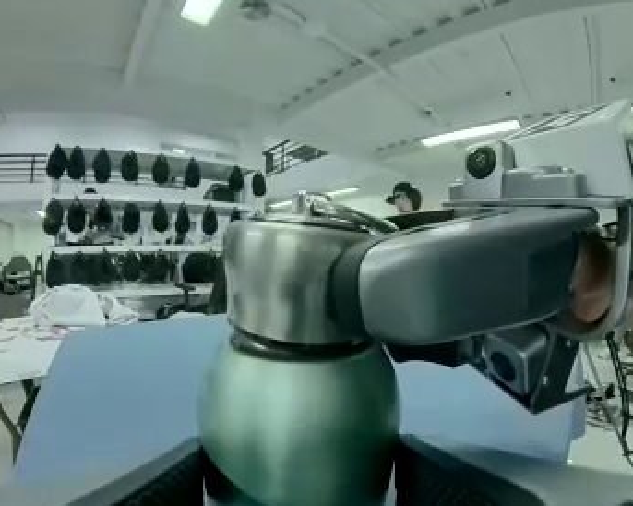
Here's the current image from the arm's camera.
What's the depth to the green bottle at (296,420), in cm? Roughly is fine.
~7 cm
Need depth of pixel (227,89) from the camera. (in cm) Roughly is fine.
~295 cm
Which sits closer to the camera, pixel (377,108) or pixel (87,185), in this frame?
Pixel (87,185)
Guess how far pixel (95,396) is from the lens. (in cm) Roughly is fine.
~20 cm
How far are the green bottle at (296,420) and pixel (87,185) from each other, in cm? Roughly is fine.
~260 cm
Who is nearer to the camera, pixel (464,95) or pixel (91,229)?
Pixel (91,229)
